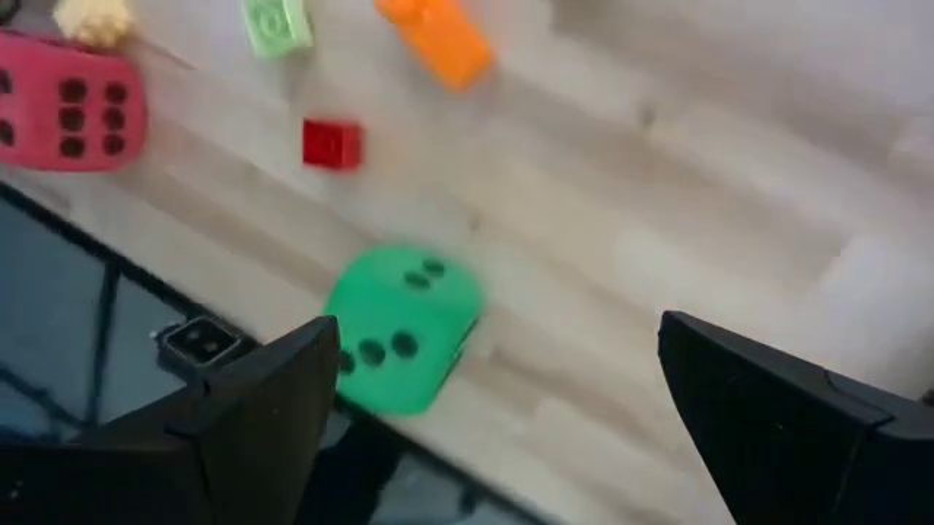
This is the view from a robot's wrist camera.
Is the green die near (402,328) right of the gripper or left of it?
left
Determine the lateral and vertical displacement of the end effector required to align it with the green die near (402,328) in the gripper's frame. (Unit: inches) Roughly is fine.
left by 2 inches and down by 3 inches
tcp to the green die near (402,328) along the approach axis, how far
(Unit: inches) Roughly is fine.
5 inches
